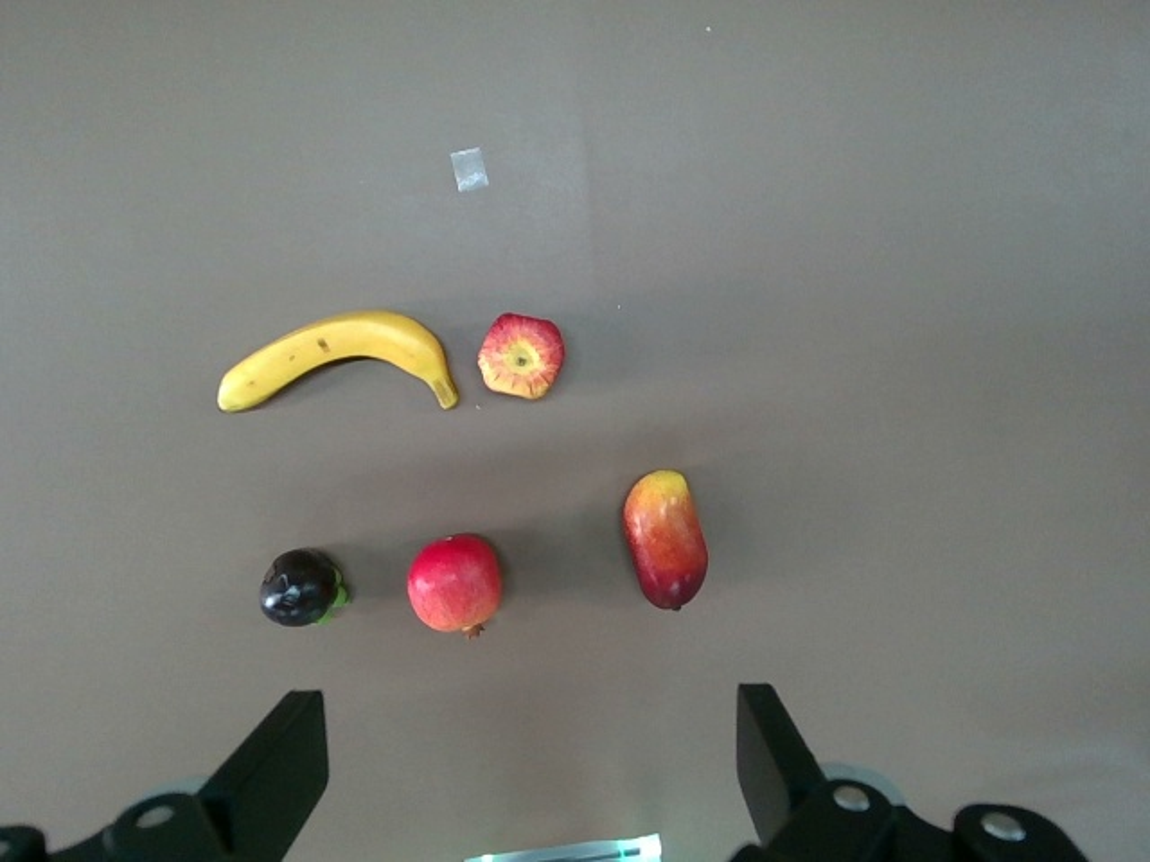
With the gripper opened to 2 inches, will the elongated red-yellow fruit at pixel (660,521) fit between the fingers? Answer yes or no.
no
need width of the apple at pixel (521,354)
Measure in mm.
61 millimetres
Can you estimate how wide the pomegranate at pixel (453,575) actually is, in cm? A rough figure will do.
7 centimetres
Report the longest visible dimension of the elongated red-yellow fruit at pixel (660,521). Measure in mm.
113 millimetres
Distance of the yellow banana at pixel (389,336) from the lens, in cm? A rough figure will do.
54 centimetres
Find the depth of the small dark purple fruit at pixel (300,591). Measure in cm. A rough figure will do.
57 centimetres
